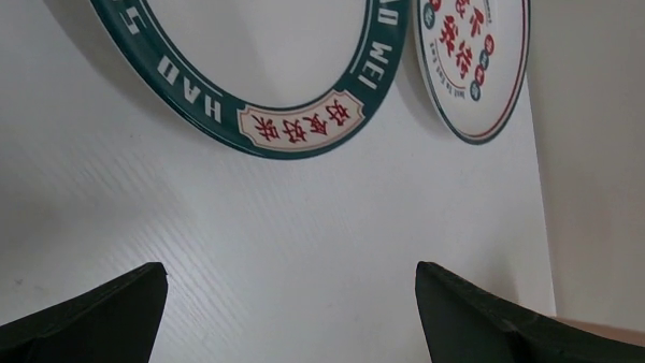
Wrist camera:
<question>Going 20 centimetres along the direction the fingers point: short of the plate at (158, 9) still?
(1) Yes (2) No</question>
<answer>(2) No</answer>
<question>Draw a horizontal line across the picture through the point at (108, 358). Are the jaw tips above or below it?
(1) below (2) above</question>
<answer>(2) above</answer>
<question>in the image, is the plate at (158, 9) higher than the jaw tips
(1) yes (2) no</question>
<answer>(1) yes</answer>
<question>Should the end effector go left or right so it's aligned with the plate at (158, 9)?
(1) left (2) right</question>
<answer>(1) left</answer>
